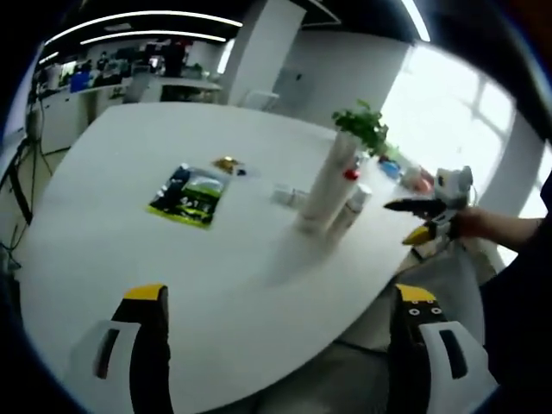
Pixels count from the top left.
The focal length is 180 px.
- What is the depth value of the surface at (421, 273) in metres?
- 0.263m
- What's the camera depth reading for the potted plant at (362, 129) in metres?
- 0.875m
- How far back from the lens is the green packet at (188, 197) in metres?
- 0.297m
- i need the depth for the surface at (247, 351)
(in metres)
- 0.152m
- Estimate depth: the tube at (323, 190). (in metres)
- 0.285m
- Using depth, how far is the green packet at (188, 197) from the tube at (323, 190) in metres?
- 0.232m
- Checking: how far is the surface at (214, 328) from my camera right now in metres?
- 0.161m
